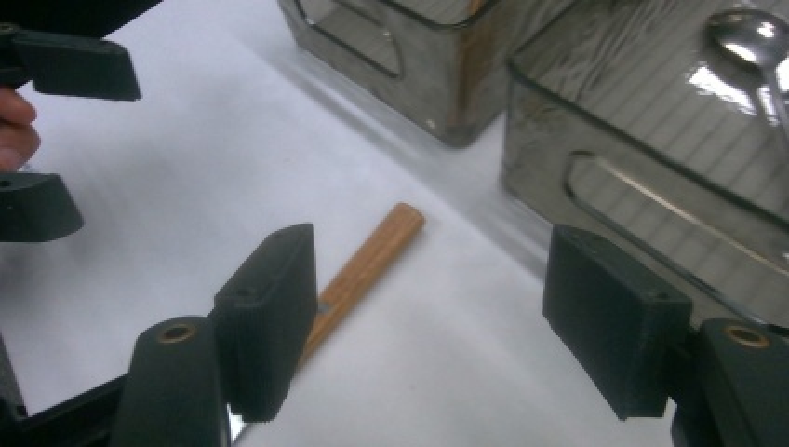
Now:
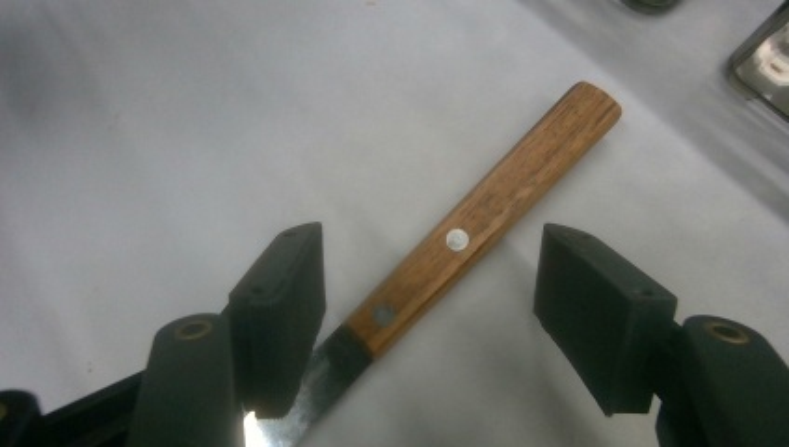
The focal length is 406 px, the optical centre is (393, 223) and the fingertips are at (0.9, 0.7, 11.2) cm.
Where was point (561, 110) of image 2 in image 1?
[386, 222]
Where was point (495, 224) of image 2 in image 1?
[345, 297]
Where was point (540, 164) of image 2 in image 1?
[372, 257]
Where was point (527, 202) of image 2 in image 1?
[366, 281]
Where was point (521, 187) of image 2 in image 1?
[361, 272]
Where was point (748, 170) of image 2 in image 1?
[514, 244]
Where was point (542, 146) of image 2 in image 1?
[375, 245]
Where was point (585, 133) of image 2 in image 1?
[399, 234]
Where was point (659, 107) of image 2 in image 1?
[461, 208]
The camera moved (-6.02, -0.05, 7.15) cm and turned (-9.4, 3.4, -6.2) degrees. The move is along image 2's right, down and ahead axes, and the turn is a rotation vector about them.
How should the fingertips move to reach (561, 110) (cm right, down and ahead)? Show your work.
Same point in image 1: (386, 222)
Lens distortion: small
Corrected for the turn = (386, 222) rotated by (9.4, -3.4, 6.2) degrees = (365, 153)
Disparity in x = 365 − 561 = -196 px
Pixels from centre = 365 − 393 = -28 px
Depth = (focal length × move right − pixels from centre × move ahead) / disparity = (406 × (-6.02) − (-28) × 7.15) / (-196) = (-2444.12 − (-200.2)) / (-196) = -2243.92 / (-196) = 11.4 cm
Right of the camera = (x − centre x) × depth / focal length = (561 − 393) × 11.4 / 406 = 4.7 cm
Down from the camera = (y − centre y) × depth / focal length = (110 − 223) × 11.4 / 406 = -3.2 cm
From the fingertips = (right, down, depth) − fingertips = (4.7, -3.2, 11.4) − (0.9, 0.7, 11.2) = (3.8, -3.9, 0.2) cm
Would the fingertips close on that exact spot? no
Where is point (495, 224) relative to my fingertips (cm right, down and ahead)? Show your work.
Same point in image 1: (345, 297)
Lens distortion: small
Corrected for the turn = (345, 297) rotated by (9.4, -3.4, 6.2) degrees = (317, 223)
Disparity in x = 317 − 495 = -178 px
Pixels from centre = 317 − 393 = -76 px
Depth = (focal length × move right − pixels from centre × move ahead) / disparity = (406 × (-6.02) − (-76) × 7.15) / (-178) = (-2444.12 − (-543.4)) / (-178) = -1900.72 / (-178) = 10.7 cm
Right of the camera = (x − centre x) × depth / focal length = (495 − 393) × 10.7 / 406 = 2.7 cm
Down from the camera = (y − centre y) × depth / focal length = (224 − 223) × 10.7 / 406 = 0.0 cm
From the fingertips = (right, down, depth) − fingertips = (2.7, 0.0, 10.7) − (0.9, 0.7, 11.2) = (1.8, -0.7, -0.5) cm
Would the fingertips close on that exact spot? yes
